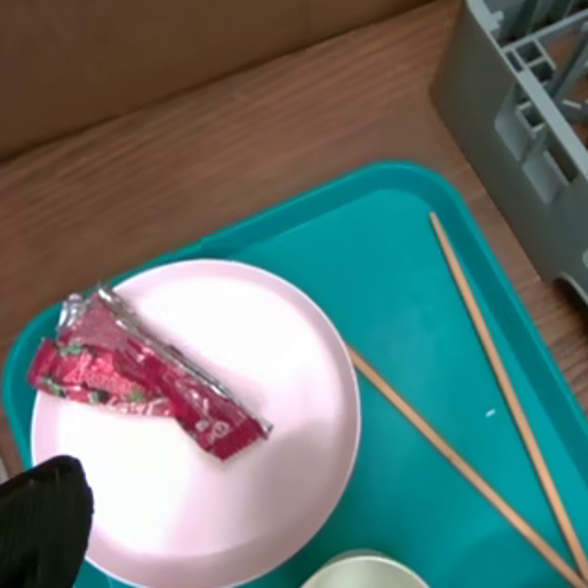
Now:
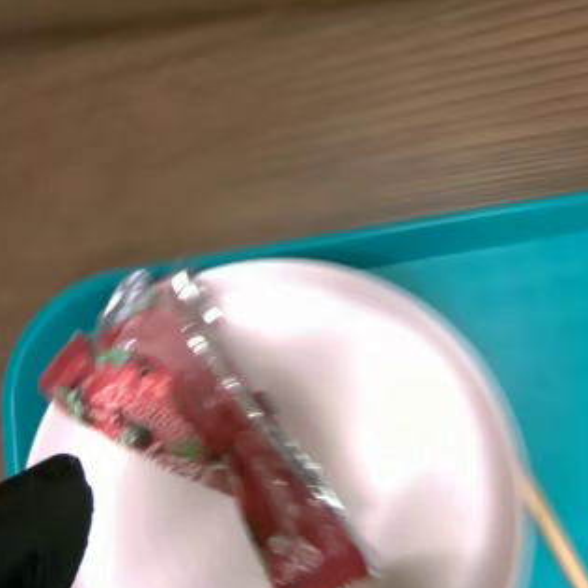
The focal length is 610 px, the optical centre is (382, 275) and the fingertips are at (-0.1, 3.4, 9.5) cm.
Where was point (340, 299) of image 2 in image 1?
[209, 278]
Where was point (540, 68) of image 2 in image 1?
[308, 105]
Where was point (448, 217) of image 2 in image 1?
[267, 210]
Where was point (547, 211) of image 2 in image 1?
[329, 191]
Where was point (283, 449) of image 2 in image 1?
[193, 372]
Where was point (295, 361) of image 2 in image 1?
[188, 322]
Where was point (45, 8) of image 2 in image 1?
out of view
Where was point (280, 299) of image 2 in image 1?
[169, 288]
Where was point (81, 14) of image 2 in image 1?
out of view
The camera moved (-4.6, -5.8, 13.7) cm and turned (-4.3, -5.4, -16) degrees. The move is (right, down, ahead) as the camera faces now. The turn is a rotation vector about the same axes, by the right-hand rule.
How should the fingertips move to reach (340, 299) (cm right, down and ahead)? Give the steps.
Same point in image 1: (209, 278)
Lens distortion: small
With the camera's turn undone = (209, 278) rotated by (4.3, 5.4, 16) degrees = (280, 194)
Disparity in y = 194 - 299 = -105 px
Pixels from centre = 194 - 275 = -81 px
Depth = (focal length · move down - pixels from centre · move ahead) / disparity = (610 · (-5.8) - (-81) · 13.7) / (-105) = (-3538 - (-1109.7)) / (-105) = -2428.3 / (-105) = 23.1 cm
Right of the camera = (x - centre x) · depth / focal length = (340 - 382) · 23.1 / 610 = -1.6 cm
Down from the camera = (y - centre y) · depth / focal length = (299 - 275) · 23.1 / 610 = 0.9 cm
From the fingertips = (right, down, depth) - fingertips = (-1.6, 0.9, 23.1) - (-0.1, 3.4, 9.5) = (-1.5, -2.5, 13.6) cm
Between the fingers? no
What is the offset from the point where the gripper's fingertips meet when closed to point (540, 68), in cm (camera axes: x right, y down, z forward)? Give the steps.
Same point in image 1: (308, 105)
Lens distortion: small
With the camera's turn undone = (308, 105) rotated by (4.3, 5.4, 16) degrees = (421, 49)
Disparity in x = 421 - 540 = -119 px
Pixels from centre = 421 - 382 = 39 px
Depth = (focal length · move right - pixels from centre · move ahead) / disparity = (610 · (-4.6) - 39 · 13.7) / (-119) = (-2806 - 534.3) / (-119) = -3340.3 / (-119) = 28.1 cm
Right of the camera = (x - centre x) · depth / focal length = (540 - 382) · 28.1 / 610 = 7.3 cm
Down from the camera = (y - centre y) · depth / focal length = (68 - 275) · 28.1 / 610 = -9.5 cm
From the fingertips = (right, down, depth) - fingertips = (7.3, -9.5, 28.1) - (-0.1, 3.4, 9.5) = (7.4, -12.9, 18.6) cm
Between the fingers? no
